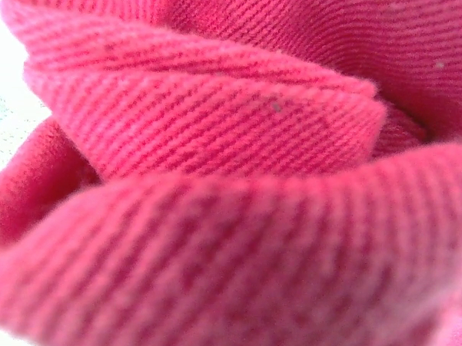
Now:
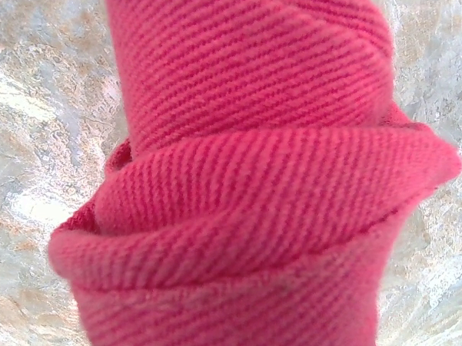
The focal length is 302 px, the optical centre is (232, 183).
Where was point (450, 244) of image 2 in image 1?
out of view
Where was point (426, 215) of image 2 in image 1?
out of view
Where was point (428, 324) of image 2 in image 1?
out of view
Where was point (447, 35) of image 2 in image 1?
out of view
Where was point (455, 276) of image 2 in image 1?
out of view
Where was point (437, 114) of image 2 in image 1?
out of view
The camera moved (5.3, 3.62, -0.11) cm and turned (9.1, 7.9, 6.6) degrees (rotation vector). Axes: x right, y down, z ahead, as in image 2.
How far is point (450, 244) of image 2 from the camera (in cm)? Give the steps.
Match in image 1: out of view, so can't triangulate
Depth ≈ 18.2 cm
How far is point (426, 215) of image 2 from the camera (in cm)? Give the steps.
Match in image 1: out of view, so can't triangulate
Depth ≈ 16.6 cm
